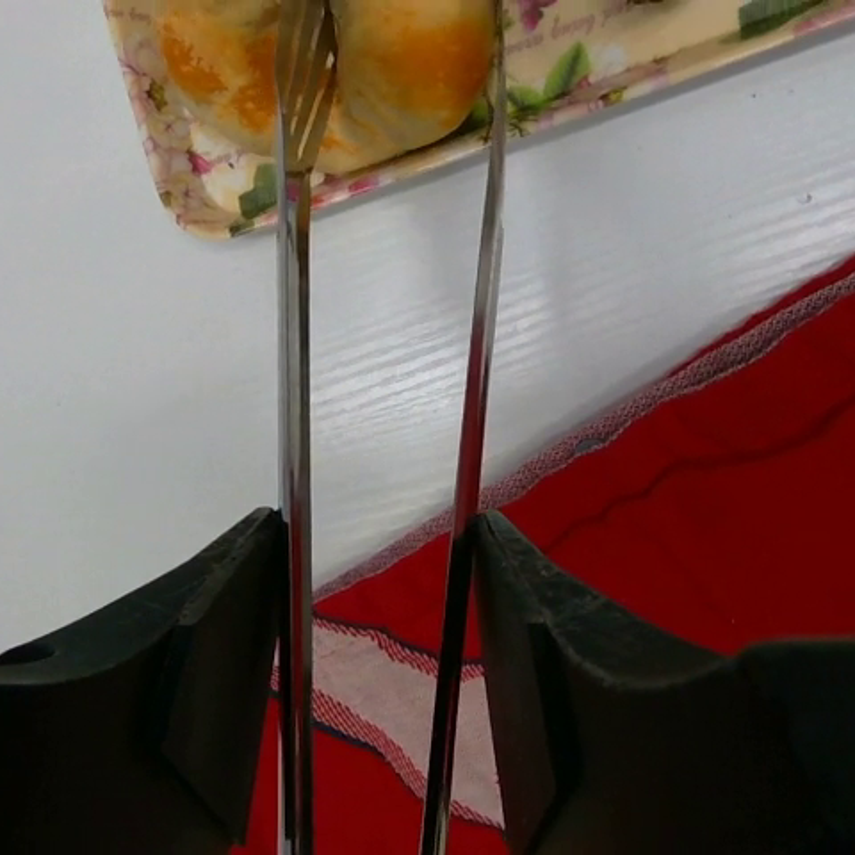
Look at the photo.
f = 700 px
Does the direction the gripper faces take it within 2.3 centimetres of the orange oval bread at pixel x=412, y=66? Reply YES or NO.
NO
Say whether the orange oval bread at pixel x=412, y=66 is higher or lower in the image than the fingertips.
higher
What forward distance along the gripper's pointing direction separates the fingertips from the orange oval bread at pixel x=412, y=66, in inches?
4.1 inches
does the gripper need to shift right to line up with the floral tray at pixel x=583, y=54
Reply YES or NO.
YES
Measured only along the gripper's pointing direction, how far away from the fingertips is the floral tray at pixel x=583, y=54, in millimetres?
128 millimetres
